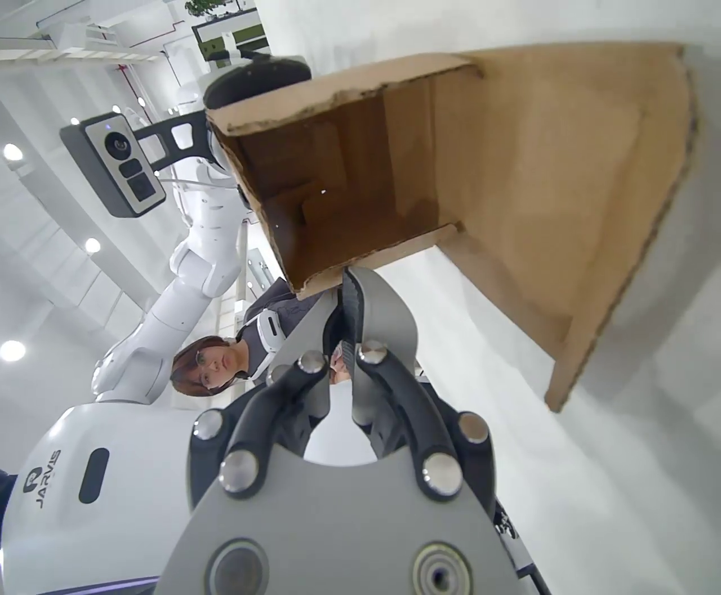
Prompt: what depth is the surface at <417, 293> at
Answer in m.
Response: Its depth is about 0.219 meters.

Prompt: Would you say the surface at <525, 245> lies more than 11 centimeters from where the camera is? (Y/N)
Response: N

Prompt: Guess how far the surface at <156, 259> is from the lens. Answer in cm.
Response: The depth is 540.5 centimeters.

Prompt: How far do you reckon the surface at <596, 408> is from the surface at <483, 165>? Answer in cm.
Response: ~8.1 centimeters

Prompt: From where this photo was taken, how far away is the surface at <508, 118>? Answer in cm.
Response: The camera is 6.7 centimeters from the surface at <508, 118>.

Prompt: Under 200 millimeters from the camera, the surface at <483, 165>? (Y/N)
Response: Y

